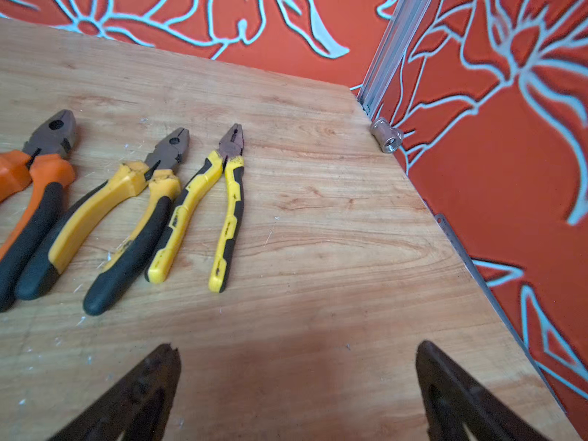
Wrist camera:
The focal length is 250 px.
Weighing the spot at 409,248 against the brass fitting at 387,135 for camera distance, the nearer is the spot at 409,248.
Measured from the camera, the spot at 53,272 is 14.4 cm away.
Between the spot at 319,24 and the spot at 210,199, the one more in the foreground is the spot at 210,199.
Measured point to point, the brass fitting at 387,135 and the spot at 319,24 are 23.2 cm apart.
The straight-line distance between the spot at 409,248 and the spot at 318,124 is 20.5 cm.
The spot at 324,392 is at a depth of 15.2 cm.
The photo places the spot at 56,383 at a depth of 12.4 cm.
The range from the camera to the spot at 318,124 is 35.3 cm.
